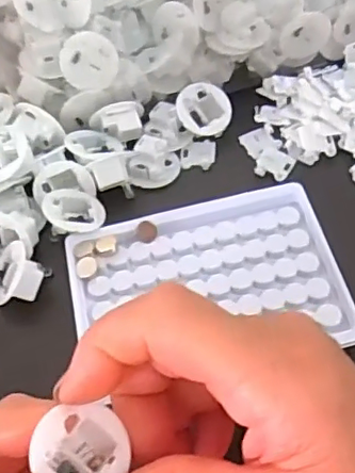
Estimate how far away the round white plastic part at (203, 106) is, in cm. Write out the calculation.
Edges: (175, 109), (232, 110)
Physical span: about 3.4 cm
Span in pixels = sqrt((232 - 175)^2 + (110 - 109)^2) = 57 px
Focal length: about 620 px
Depth = focal length * physical span / span in pixels = 620 * 3.4 / 57 = 37.0 cm
